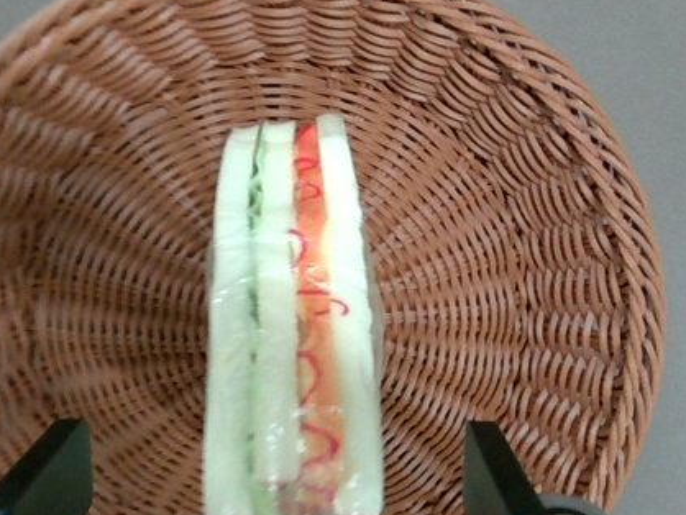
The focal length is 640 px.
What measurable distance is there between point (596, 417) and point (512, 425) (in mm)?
40

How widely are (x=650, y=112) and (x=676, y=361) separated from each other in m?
0.12

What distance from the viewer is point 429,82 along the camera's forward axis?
259mm

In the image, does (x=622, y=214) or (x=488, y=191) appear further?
(x=488, y=191)

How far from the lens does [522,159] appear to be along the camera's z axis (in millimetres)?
261

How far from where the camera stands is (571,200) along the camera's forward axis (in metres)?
0.25

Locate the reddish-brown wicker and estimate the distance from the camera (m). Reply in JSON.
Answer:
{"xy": [48, 235], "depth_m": 0.265}

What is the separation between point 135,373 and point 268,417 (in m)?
0.12

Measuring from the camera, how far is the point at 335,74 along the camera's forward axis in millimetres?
266

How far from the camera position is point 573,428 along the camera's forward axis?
267 millimetres

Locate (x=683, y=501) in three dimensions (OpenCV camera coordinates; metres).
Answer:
(0.172, 0.123, 0.330)

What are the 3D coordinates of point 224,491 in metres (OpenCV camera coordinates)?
(-0.032, 0.062, 0.172)

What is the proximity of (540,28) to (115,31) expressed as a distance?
0.603 feet

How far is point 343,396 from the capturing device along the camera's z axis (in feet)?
0.60

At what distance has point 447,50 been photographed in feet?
0.78

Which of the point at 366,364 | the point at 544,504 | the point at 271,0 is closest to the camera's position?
the point at 544,504

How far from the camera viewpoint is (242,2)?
22.9 centimetres

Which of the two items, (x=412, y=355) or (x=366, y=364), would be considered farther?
(x=412, y=355)
